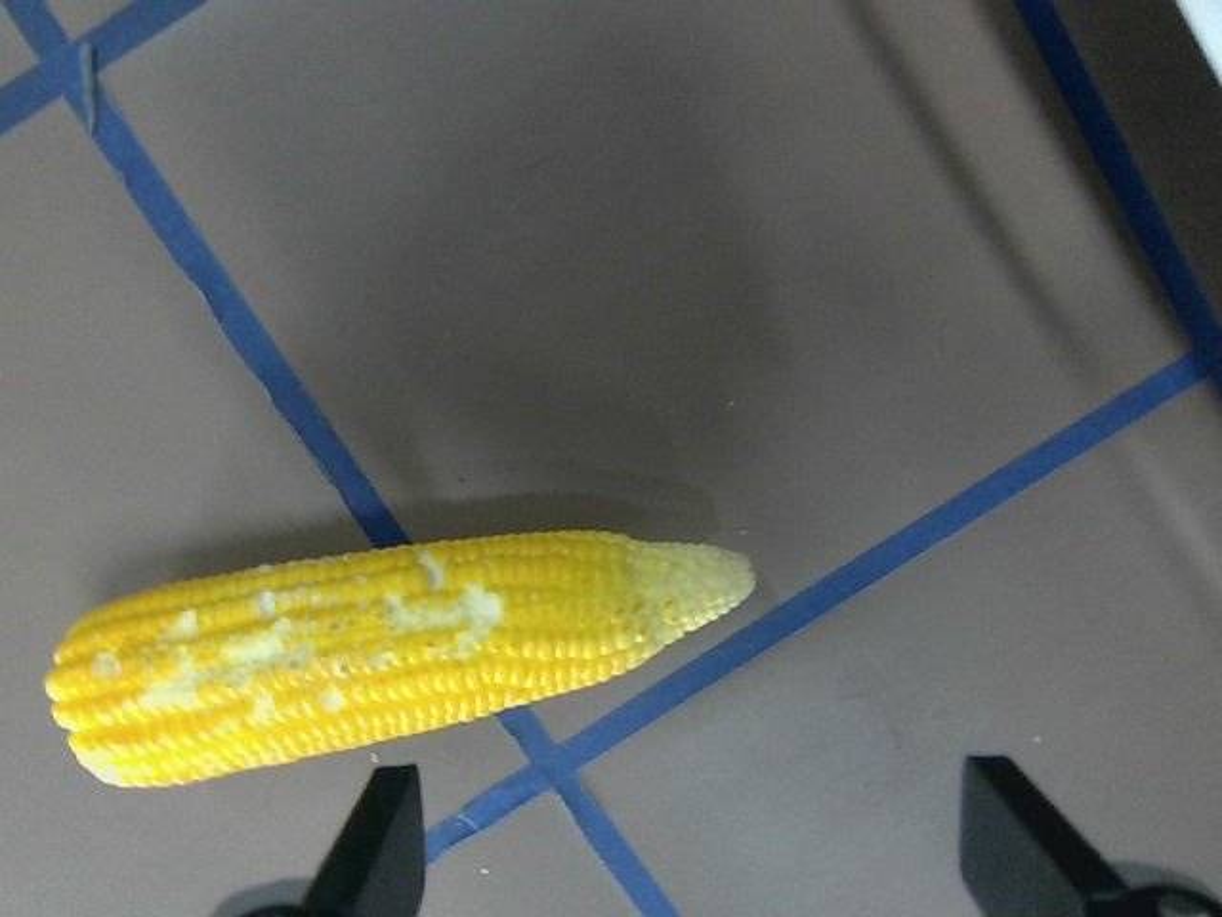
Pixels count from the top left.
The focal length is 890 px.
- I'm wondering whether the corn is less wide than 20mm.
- no
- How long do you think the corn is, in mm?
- 184mm
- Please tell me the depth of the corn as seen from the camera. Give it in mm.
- 222mm
